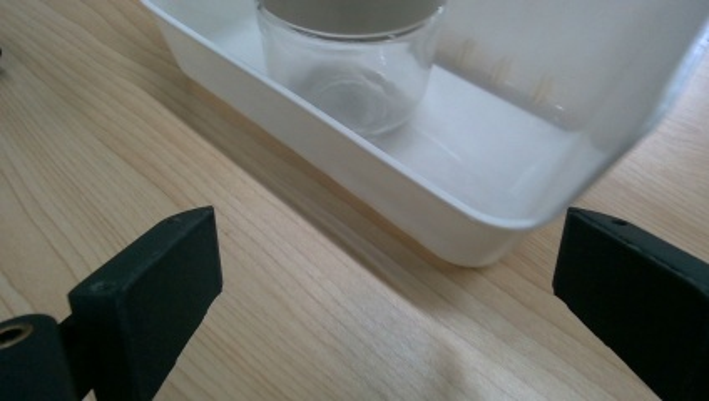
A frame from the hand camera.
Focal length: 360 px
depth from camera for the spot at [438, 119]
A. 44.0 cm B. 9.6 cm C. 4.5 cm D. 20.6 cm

D

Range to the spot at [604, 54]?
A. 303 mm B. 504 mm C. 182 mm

C

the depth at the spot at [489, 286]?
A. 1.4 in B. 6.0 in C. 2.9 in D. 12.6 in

B

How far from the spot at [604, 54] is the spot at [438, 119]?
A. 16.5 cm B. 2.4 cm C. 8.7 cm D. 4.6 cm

C

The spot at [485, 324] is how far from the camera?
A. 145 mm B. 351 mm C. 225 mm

A

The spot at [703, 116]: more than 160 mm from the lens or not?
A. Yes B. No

A

